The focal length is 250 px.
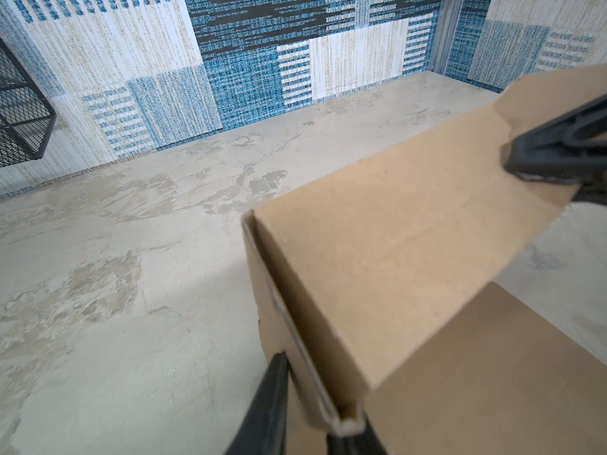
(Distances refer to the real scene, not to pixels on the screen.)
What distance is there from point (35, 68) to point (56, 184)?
156 millimetres

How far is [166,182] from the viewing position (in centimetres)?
38.7

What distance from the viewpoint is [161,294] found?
25.5 cm

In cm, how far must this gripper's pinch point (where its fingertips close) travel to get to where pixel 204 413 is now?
13.7

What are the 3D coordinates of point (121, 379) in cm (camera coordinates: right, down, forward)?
(-14.3, 11.2, 20.5)

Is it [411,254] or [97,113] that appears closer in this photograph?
[411,254]

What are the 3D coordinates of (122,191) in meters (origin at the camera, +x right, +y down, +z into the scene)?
(-0.269, -0.051, 0.382)

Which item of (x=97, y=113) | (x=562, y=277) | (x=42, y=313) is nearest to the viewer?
(x=562, y=277)

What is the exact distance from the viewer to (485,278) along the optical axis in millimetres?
68

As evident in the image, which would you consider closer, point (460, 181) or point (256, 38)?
point (460, 181)

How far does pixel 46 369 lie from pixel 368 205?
29.3cm

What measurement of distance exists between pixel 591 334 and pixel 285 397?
0.259m

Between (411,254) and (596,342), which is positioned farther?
(596,342)

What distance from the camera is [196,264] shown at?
10.88 inches

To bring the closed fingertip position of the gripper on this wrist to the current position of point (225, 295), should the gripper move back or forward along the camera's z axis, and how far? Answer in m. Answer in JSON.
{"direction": "forward", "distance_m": 0.151}

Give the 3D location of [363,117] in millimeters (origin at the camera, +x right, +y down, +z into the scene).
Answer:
(115, -198, 482)

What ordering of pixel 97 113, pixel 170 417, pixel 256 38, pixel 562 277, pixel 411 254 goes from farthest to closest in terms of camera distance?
pixel 256 38 → pixel 97 113 → pixel 562 277 → pixel 170 417 → pixel 411 254

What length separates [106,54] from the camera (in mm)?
378

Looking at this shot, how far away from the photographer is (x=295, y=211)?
0.271 ft

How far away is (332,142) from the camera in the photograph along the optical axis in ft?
1.398

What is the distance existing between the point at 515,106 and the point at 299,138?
1.178 feet

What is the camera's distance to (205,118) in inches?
19.30

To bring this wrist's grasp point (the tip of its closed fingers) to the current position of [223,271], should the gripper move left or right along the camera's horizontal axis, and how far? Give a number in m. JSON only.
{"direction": "left", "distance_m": 0.084}

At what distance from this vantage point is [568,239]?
0.256 m

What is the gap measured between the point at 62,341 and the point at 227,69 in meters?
0.437

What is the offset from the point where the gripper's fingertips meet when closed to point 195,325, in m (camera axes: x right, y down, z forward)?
(-0.097, 0.033, 0.133)

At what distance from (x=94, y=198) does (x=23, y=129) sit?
123 mm
